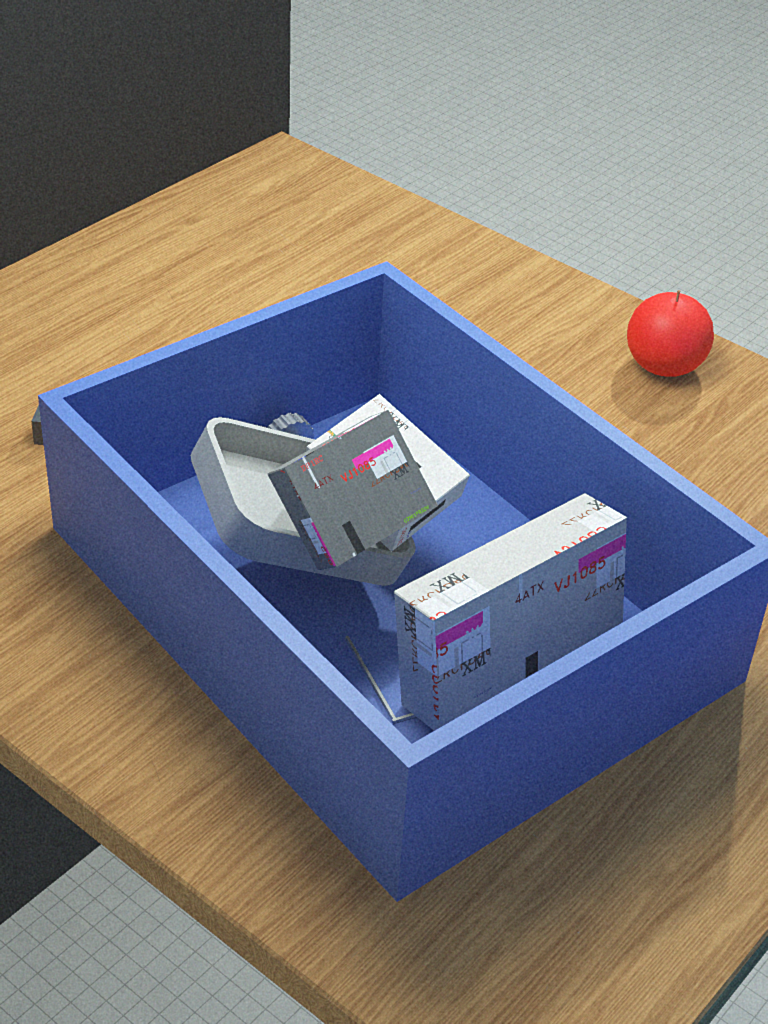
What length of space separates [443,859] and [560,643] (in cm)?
18.5

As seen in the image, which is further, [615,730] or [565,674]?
[615,730]

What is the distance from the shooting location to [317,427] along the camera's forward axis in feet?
4.17

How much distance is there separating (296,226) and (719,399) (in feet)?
1.42

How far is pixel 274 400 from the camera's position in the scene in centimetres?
122.9

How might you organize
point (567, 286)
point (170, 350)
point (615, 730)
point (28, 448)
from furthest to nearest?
point (567, 286) → point (28, 448) → point (170, 350) → point (615, 730)

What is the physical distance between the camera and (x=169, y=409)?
1163 millimetres

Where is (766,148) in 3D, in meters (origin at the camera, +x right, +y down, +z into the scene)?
(0.816, -0.775, 3.456)

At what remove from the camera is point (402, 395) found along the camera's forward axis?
1.27 m

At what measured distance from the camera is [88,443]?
1.06 m

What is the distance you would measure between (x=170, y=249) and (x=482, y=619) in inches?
23.76

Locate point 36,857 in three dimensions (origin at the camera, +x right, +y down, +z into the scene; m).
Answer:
(-0.409, 0.406, 1.906)

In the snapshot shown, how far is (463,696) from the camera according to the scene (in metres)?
1.03

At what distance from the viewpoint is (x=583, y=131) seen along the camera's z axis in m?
3.48

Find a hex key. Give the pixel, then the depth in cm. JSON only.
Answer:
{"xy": [376, 687], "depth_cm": 106.1}

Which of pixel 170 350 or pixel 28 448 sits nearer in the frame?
pixel 170 350

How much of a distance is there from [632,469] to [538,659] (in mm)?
142

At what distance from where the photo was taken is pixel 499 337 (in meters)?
1.38
